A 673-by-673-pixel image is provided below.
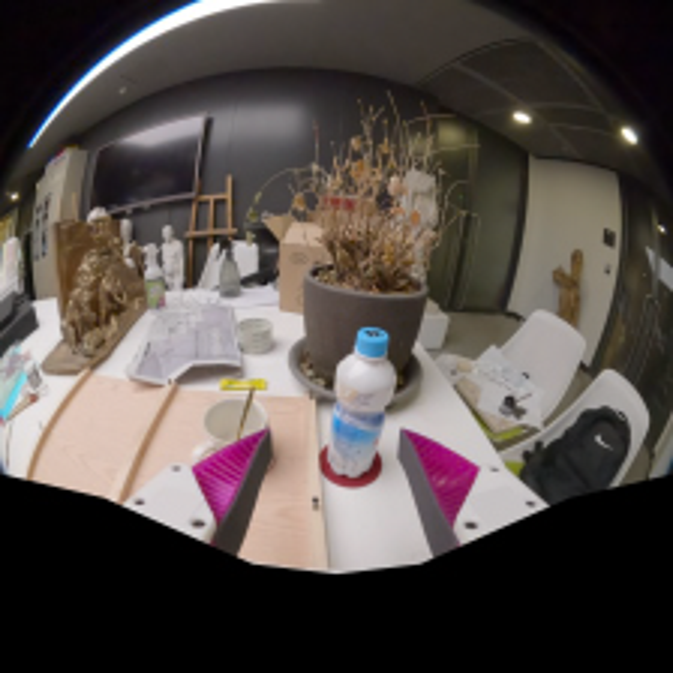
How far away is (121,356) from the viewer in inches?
19.21

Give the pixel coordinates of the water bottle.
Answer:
[359,407]

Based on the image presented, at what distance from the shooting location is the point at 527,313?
3142mm

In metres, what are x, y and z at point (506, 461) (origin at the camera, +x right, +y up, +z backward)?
(0.569, -0.427, -0.672)

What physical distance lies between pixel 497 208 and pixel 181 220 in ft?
12.224

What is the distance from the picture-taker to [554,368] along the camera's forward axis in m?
0.856

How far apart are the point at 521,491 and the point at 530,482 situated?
0.779 meters

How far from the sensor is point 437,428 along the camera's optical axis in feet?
1.374

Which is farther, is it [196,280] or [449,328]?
[449,328]

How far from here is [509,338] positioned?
8.858ft

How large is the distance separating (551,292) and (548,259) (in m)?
0.465

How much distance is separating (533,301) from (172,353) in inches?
161.86

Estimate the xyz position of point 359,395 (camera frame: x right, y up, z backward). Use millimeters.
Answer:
(20, -57, -246)

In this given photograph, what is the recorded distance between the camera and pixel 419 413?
453 millimetres

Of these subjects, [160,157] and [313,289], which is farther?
[160,157]

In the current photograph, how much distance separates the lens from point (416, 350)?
674mm

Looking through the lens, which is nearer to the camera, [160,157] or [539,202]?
[160,157]

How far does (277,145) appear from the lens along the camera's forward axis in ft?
6.232
